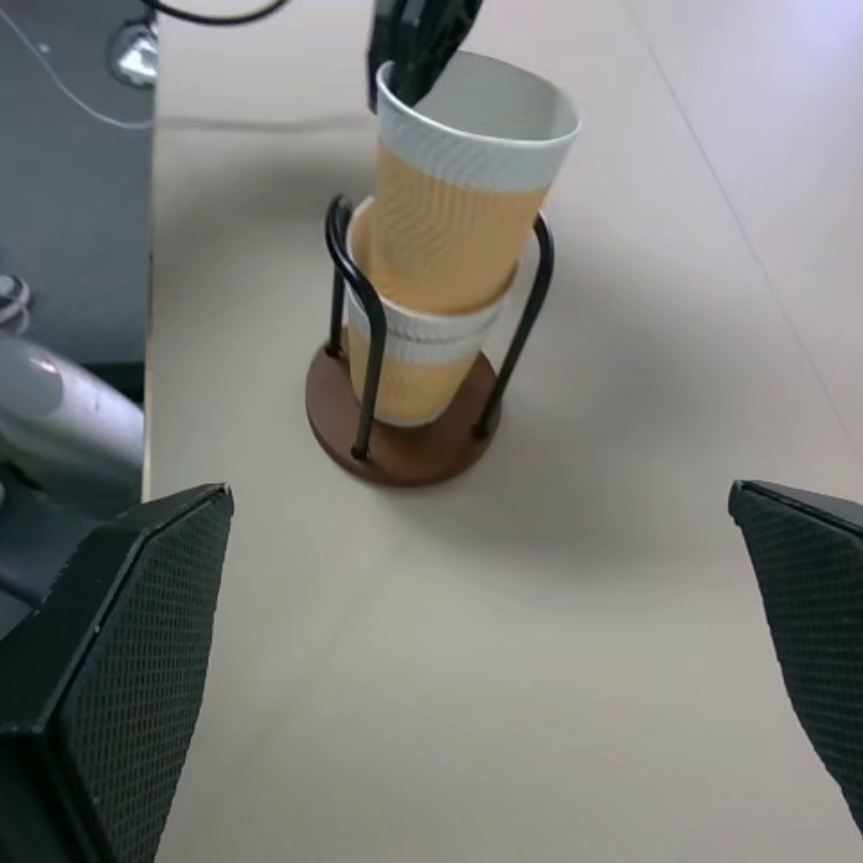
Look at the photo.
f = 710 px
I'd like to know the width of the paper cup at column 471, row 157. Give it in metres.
My estimate is 0.059 m.

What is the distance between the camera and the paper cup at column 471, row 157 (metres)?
It's roughly 0.221 m from the lens.

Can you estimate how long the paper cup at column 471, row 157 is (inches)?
Roughly 3.7 in.

